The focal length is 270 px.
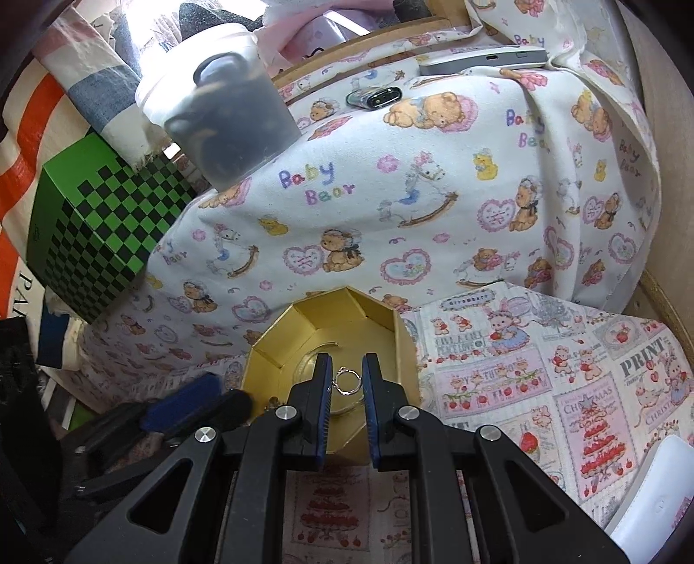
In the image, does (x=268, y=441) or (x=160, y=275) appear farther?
(x=160, y=275)

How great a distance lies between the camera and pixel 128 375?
0.353 metres

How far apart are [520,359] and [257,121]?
22.5 centimetres

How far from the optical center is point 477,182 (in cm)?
12.9

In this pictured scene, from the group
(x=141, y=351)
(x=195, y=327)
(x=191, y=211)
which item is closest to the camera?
(x=191, y=211)

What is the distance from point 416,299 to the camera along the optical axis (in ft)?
0.675

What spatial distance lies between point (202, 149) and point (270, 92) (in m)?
0.058

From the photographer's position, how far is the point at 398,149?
0.120 meters

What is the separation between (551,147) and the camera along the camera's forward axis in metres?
0.100

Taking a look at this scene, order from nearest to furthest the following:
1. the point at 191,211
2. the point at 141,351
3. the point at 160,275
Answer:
the point at 191,211
the point at 160,275
the point at 141,351

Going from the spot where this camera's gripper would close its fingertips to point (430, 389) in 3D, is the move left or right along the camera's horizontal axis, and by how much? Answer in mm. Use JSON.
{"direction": "right", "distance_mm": 51}

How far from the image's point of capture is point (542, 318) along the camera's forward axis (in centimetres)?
15.4

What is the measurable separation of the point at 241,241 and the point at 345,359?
0.382ft

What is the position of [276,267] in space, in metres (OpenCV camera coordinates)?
(-0.051, -0.018, 0.187)

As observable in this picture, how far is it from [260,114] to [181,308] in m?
0.183

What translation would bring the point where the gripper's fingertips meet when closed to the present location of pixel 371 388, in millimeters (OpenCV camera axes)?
(8, 0, -33)

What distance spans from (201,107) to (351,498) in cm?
25.5

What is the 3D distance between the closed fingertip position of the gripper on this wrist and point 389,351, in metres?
0.066

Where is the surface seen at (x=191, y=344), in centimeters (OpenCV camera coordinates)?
(-17.9, 6.0, 26.5)

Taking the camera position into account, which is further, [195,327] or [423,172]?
[195,327]

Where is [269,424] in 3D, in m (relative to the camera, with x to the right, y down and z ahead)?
(-0.024, 0.041, 0.073)

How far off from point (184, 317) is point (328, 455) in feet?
0.643

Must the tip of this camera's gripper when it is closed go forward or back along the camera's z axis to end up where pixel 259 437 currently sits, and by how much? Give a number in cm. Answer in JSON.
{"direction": "back", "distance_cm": 6.2}

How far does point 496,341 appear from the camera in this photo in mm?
159

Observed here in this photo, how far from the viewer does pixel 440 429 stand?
0.231 feet

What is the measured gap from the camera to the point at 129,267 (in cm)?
15.5
